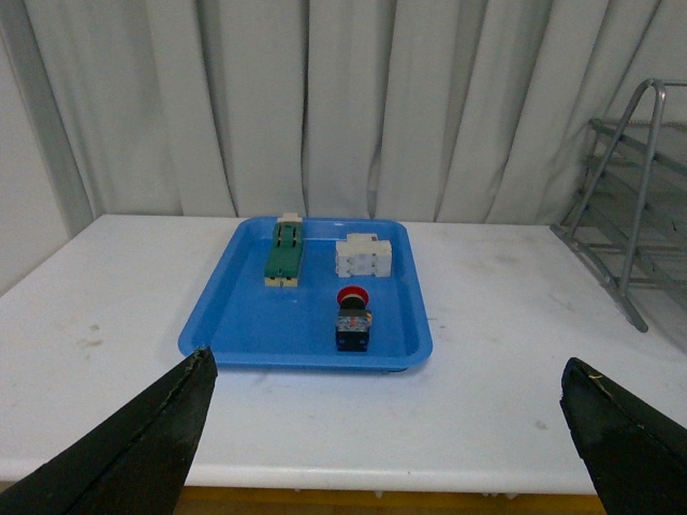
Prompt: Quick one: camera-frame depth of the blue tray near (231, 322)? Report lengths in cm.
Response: 50.6

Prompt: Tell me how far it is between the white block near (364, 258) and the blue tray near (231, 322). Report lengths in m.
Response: 0.192

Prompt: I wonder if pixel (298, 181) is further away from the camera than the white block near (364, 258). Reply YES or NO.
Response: YES.

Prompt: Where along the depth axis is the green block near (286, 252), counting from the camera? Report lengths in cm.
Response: 59.0

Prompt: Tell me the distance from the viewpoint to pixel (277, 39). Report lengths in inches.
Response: 22.3

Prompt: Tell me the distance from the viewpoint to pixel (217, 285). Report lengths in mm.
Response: 523

